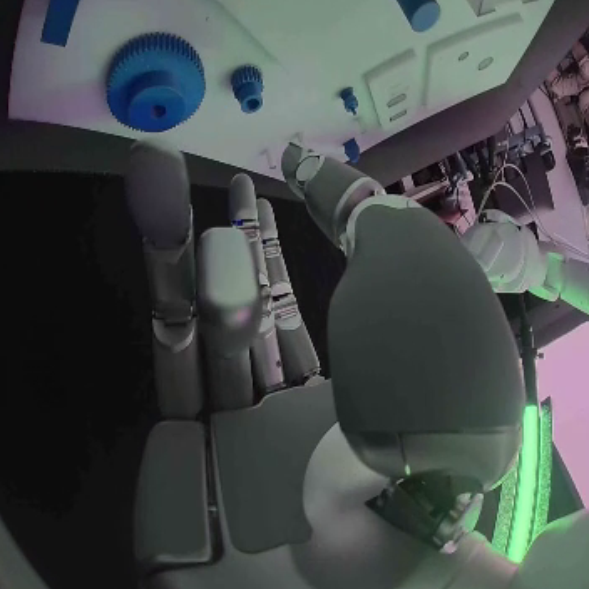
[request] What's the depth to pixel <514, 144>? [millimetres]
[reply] About 811mm
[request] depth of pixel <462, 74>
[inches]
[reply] About 6.3in
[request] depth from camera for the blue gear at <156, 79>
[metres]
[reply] About 0.089m
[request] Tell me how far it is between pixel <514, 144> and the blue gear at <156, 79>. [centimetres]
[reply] About 168.4cm
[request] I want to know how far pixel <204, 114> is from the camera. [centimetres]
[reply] About 15.4cm
